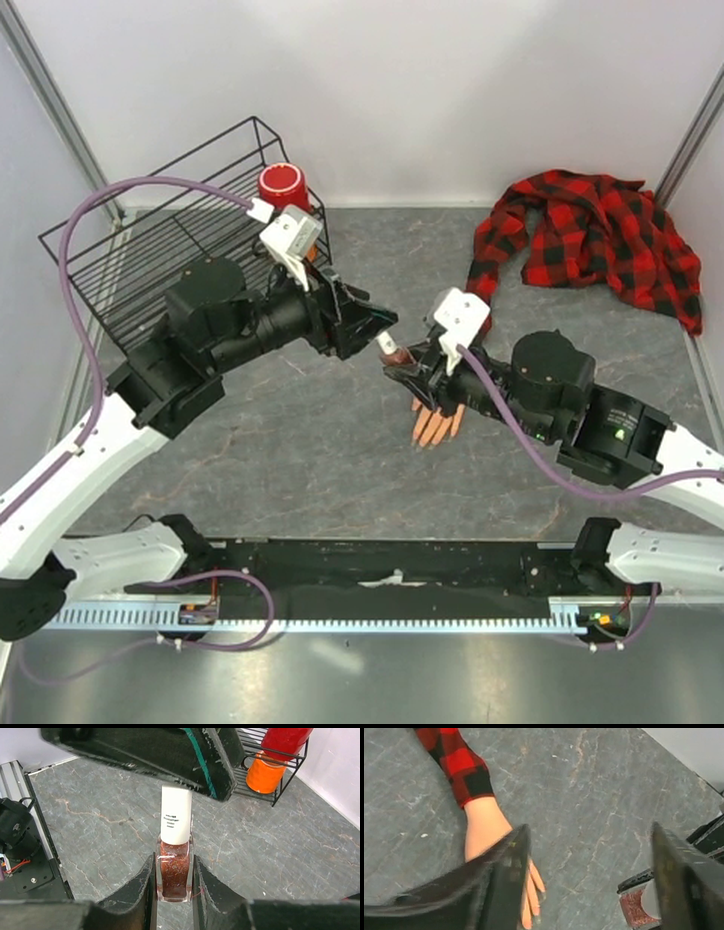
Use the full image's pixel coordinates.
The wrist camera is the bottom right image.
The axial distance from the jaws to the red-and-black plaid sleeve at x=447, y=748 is 11.9 in.
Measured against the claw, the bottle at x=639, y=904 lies right.
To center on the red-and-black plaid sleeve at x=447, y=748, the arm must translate left.
